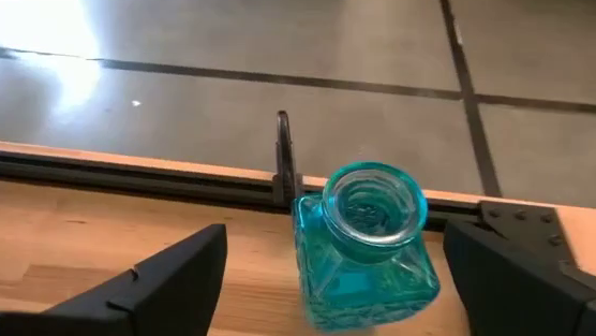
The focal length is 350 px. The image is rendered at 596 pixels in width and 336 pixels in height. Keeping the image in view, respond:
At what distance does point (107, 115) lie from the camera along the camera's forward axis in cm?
166.4

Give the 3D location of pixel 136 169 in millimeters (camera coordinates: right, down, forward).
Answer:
(-143, 1, 310)

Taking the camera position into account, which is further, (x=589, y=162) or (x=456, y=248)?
(x=589, y=162)

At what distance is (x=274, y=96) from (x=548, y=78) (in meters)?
1.508

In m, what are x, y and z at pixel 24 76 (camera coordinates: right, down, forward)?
(-1.452, -0.482, 1.860)

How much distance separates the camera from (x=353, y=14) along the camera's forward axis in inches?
91.54

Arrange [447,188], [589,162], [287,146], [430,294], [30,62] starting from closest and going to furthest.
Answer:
[430,294] < [287,146] < [447,188] < [589,162] < [30,62]

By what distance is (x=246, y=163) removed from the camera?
1.462m

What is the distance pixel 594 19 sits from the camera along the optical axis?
2304 mm

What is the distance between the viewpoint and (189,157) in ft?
4.869

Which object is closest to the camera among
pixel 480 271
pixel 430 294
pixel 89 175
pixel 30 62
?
pixel 480 271

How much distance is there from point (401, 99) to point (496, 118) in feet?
1.524

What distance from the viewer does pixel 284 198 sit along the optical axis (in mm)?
279

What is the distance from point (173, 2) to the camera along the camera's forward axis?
2409mm

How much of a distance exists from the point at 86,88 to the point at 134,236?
6.067ft

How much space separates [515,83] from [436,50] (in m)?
0.466

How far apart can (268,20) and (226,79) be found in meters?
0.661

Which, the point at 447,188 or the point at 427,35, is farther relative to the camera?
the point at 427,35

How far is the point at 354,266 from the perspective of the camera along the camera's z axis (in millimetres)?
164

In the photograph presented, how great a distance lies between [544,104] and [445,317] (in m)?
1.935

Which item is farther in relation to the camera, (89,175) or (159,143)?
(159,143)

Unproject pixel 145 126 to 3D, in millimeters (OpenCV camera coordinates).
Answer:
(-704, -192, 1614)

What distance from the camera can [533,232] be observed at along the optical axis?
0.851 ft
